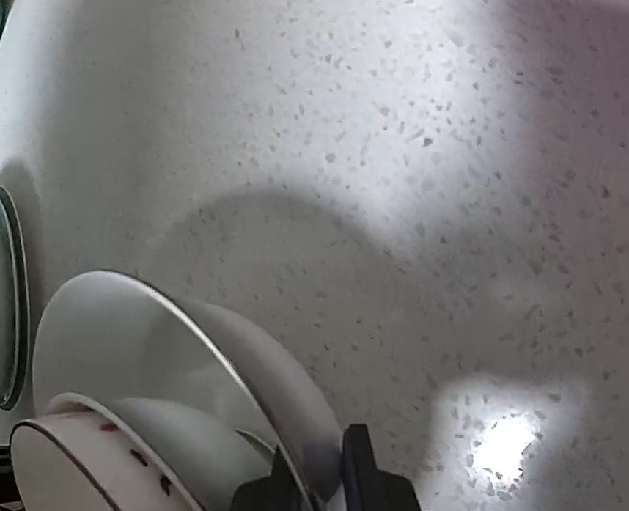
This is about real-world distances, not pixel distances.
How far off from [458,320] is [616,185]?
67mm

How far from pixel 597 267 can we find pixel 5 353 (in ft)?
1.167

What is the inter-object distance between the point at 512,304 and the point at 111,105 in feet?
0.783

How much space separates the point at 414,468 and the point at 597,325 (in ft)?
0.259

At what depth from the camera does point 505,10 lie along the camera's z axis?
129mm

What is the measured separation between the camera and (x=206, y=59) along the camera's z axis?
199 millimetres

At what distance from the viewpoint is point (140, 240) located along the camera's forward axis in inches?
8.62

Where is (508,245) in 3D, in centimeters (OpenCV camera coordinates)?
(5.9, -0.4, 13.0)

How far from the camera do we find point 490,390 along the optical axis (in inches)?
5.11

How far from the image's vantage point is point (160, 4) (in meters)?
0.222

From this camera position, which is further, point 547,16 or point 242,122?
point 242,122

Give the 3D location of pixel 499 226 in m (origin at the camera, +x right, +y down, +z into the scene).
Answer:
(0.057, -0.010, 0.131)

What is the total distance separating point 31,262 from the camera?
11.56 inches

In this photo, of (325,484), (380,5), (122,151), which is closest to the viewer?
(325,484)

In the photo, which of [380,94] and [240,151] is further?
[240,151]

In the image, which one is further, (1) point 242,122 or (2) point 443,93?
(1) point 242,122

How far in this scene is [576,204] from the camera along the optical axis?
11.9 cm

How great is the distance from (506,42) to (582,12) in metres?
0.031

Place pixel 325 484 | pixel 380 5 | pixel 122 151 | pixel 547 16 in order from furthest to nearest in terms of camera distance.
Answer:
pixel 122 151, pixel 380 5, pixel 547 16, pixel 325 484

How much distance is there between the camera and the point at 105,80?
24.6 cm

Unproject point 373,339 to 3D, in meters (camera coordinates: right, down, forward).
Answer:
(0.020, 0.029, 0.152)

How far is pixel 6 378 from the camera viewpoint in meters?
0.278

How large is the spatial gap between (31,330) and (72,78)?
0.189 meters
